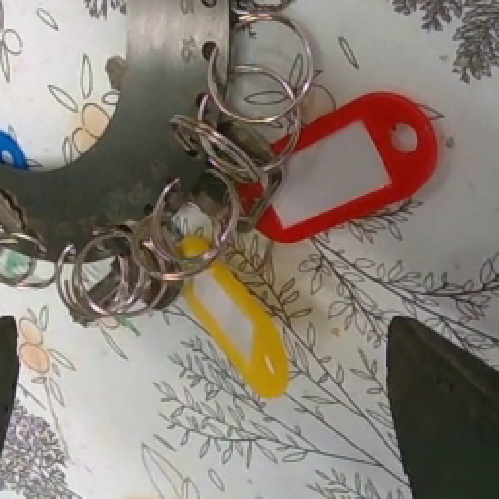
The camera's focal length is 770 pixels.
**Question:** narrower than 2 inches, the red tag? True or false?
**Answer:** True

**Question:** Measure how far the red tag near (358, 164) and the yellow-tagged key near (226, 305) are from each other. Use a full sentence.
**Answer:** The yellow-tagged key near (226, 305) lies at a distance from the red tag near (358, 164) of about 1.9 inches.

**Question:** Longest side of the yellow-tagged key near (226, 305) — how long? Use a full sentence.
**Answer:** The longest side of the yellow-tagged key near (226, 305) is approximately 1.3 inches.

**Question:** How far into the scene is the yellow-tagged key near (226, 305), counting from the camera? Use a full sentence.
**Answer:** The camera depth at the yellow-tagged key near (226, 305) is 7.2 inches.

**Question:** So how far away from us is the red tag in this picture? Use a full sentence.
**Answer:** Measured from the camera, the red tag is 6.3 inches away.

